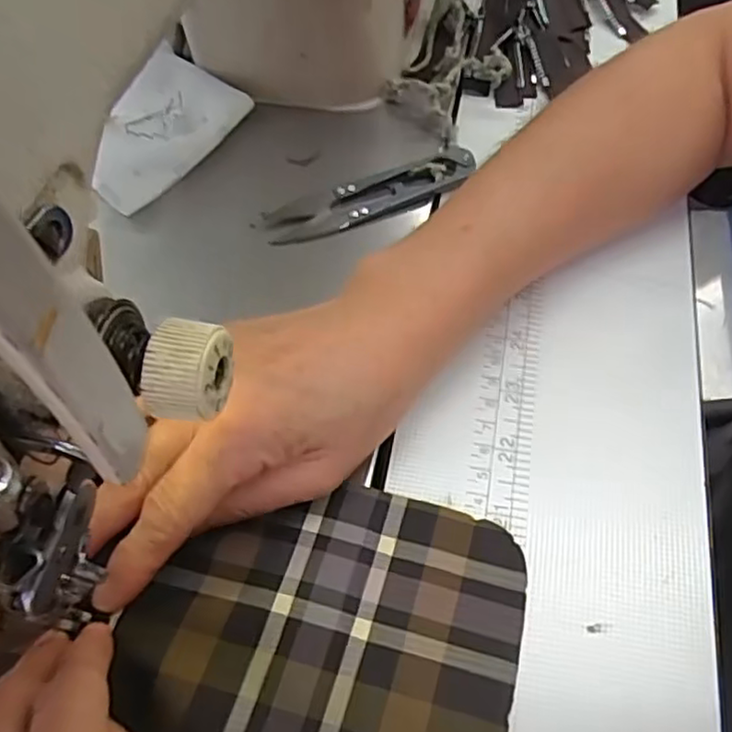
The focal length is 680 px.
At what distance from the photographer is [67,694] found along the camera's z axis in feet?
0.59

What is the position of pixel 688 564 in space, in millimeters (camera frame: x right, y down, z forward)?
(113, 70, 231)

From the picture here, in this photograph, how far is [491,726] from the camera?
209 millimetres

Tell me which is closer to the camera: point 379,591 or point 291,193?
point 379,591

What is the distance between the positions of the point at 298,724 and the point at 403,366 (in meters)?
0.12

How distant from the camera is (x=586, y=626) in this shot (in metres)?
0.22

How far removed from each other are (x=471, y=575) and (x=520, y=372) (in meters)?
0.09

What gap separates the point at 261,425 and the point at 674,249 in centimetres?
20.8

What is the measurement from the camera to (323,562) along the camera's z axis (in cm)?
23.5

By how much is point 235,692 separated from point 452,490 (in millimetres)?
97

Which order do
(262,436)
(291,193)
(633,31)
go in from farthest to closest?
(633,31)
(291,193)
(262,436)

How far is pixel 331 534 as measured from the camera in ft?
0.79

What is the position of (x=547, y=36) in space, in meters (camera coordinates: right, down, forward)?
(0.103, -0.188, 0.374)

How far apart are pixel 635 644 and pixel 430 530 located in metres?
0.08

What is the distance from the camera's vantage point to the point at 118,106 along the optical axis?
33.8 centimetres

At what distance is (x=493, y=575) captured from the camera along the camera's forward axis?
233mm

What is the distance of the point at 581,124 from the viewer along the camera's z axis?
276 mm

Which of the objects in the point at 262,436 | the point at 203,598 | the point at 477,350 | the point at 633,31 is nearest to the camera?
the point at 262,436

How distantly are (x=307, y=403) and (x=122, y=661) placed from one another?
0.330 ft

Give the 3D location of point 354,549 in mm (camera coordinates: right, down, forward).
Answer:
(-4, 64, 239)

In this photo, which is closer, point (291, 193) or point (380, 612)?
point (380, 612)

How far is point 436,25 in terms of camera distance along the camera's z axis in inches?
15.07

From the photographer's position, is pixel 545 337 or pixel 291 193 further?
pixel 291 193
